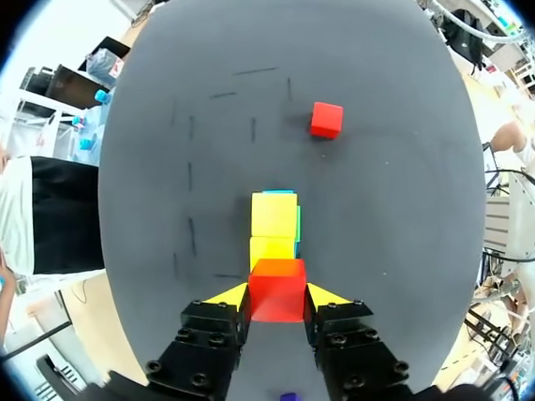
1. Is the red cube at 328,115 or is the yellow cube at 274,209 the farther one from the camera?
The red cube.
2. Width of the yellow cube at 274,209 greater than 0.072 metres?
No.
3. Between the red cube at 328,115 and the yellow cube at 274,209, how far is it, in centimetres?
12.3 centimetres.
